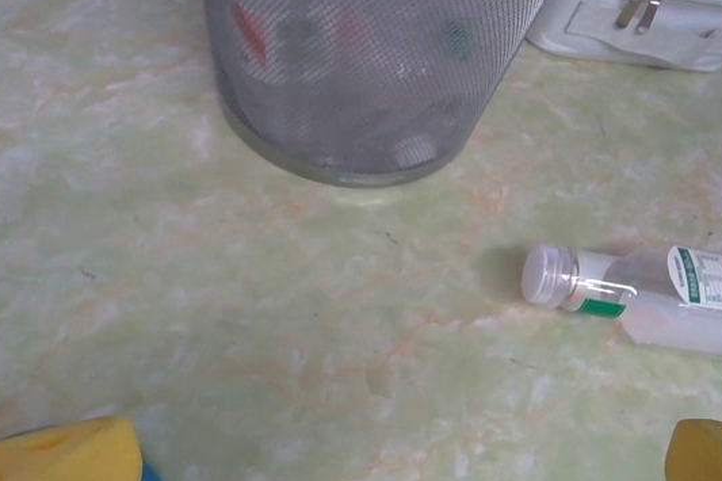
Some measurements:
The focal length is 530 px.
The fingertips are 207 millimetres off the table.
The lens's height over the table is 300 millimetres.
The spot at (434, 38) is 127 millimetres above the table.
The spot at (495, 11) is 141 millimetres above the table.
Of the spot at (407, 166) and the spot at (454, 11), the spot at (407, 166) is lower.
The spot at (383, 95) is 87 millimetres above the table.
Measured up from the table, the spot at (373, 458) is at 0 millimetres.
